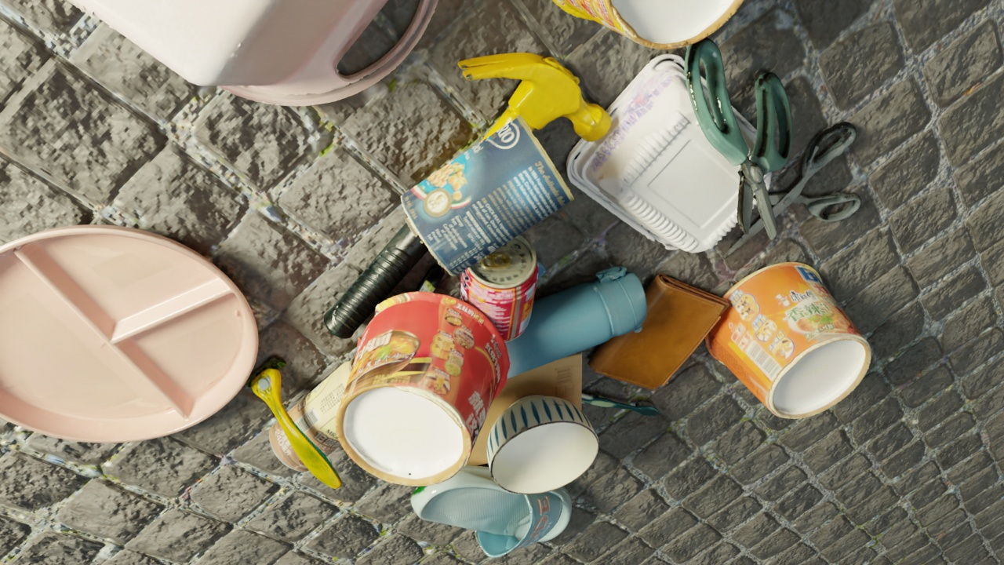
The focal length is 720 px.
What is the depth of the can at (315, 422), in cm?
69.3
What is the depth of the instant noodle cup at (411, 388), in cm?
59.8
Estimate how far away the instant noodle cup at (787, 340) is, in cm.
78.9
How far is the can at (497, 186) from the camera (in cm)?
54.3
